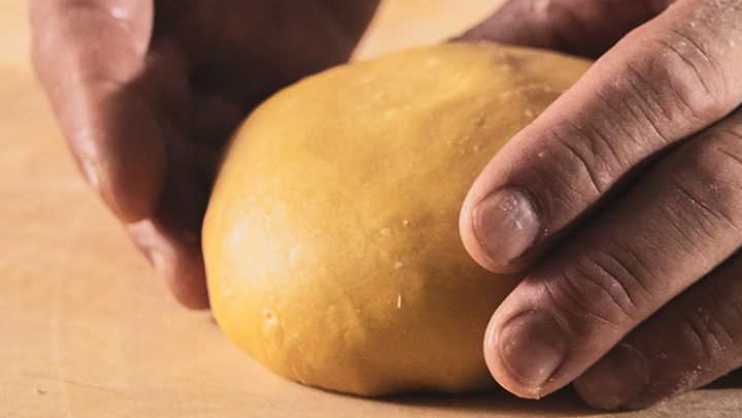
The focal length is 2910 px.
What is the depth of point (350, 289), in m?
0.572
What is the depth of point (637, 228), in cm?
55.2
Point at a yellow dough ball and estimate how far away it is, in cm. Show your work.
Location: (371, 218)
Edge pixels: (280, 372), (478, 43)
Apparent span = √((478 - 280)² + (372 - 43)²) = 384 px
Actual span ≈ 7.7 cm
Depth = focal length × actual span / apparent span = 2910 × 7.7 / 384 = 58.4 cm
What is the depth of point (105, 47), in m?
0.633
